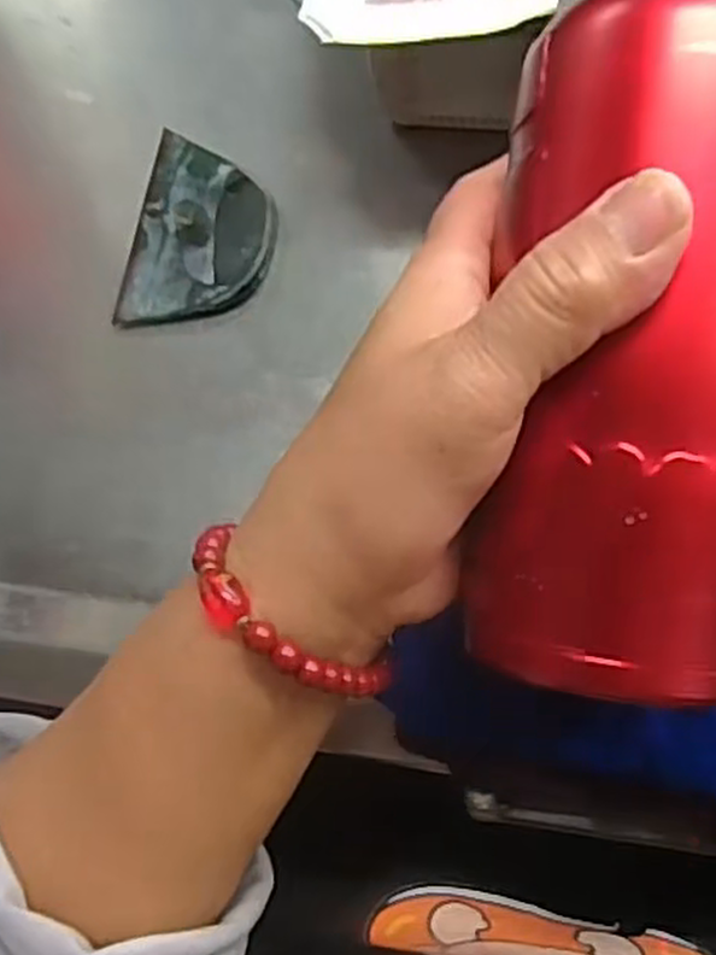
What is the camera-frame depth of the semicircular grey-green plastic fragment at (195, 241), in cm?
37.2
